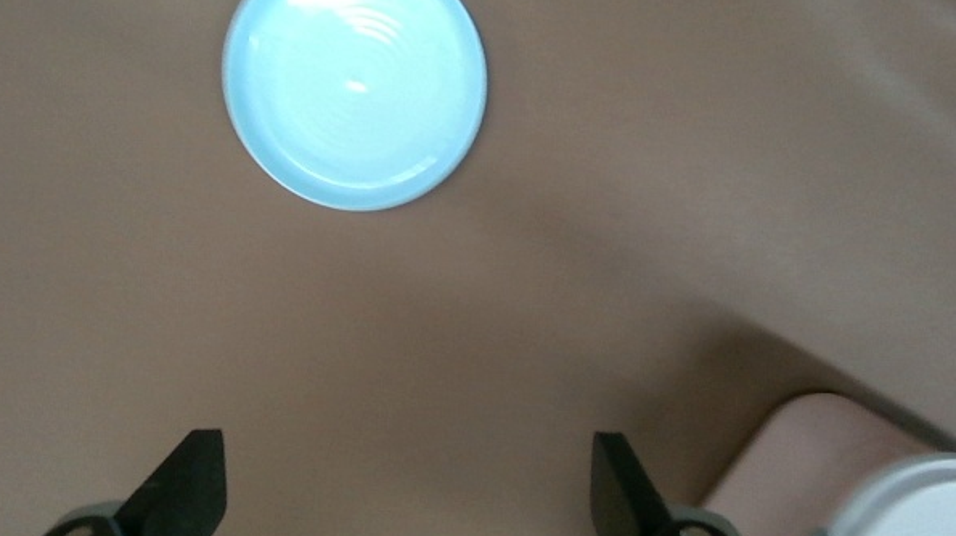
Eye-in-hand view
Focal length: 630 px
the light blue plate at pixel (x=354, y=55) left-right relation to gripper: left
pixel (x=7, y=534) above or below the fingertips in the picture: below
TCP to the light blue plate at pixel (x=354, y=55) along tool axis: 11.8 inches
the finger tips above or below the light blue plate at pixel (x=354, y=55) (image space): below
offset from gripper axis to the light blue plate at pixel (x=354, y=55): left 2.3 inches / up 6.5 inches
